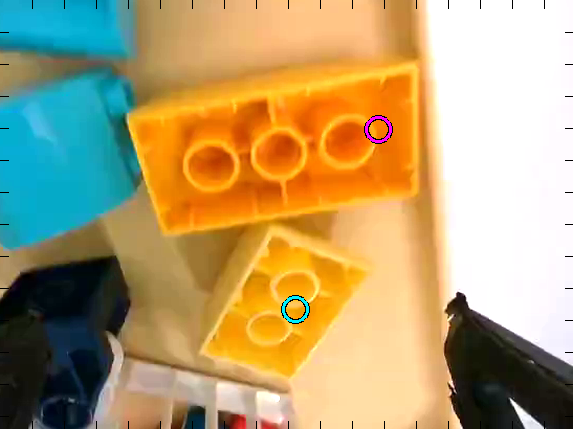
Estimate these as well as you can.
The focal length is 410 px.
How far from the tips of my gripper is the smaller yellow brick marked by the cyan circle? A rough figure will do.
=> 3 centimetres
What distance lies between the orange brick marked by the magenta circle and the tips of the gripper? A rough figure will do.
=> 6 centimetres
